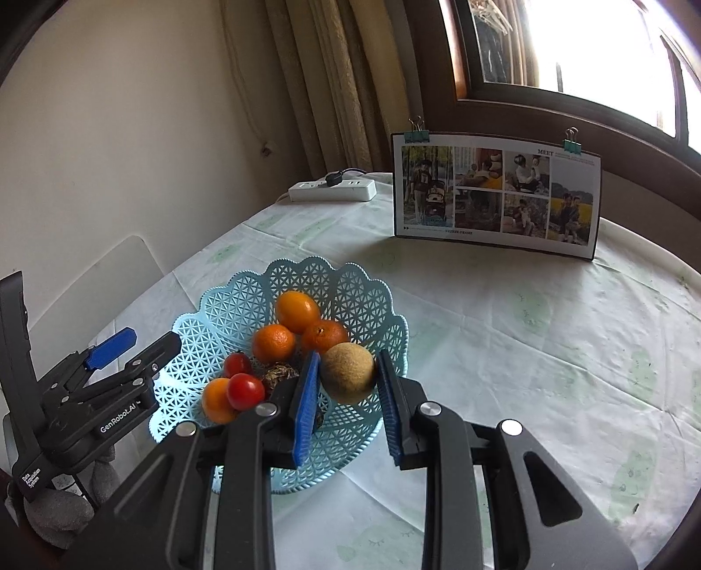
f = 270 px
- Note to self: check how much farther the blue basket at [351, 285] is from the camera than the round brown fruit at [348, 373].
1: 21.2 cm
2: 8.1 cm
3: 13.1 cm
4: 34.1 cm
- 3
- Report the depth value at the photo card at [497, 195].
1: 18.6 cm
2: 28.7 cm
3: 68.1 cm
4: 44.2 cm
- 2
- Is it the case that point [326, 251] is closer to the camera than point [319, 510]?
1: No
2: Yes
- 1
